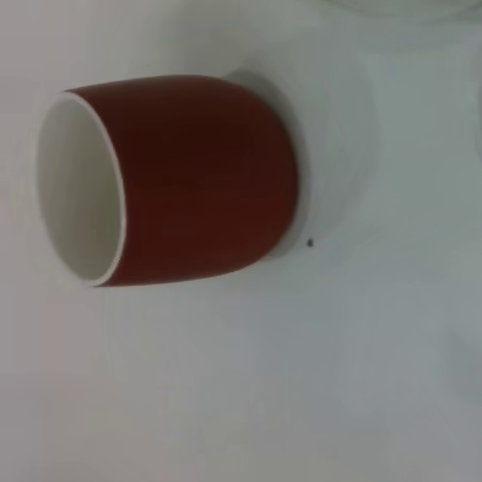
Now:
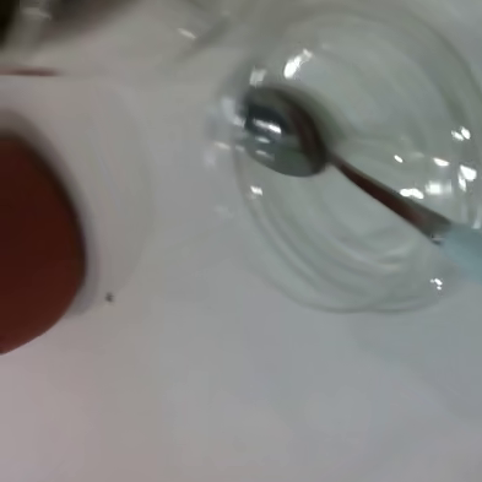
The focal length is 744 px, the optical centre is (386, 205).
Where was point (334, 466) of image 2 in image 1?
out of view
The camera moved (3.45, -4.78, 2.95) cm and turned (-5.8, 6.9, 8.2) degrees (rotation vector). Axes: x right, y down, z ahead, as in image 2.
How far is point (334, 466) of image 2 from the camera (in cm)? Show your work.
In image 1: out of view, so can't triangulate
Depth by eye ≈ 27.3 cm
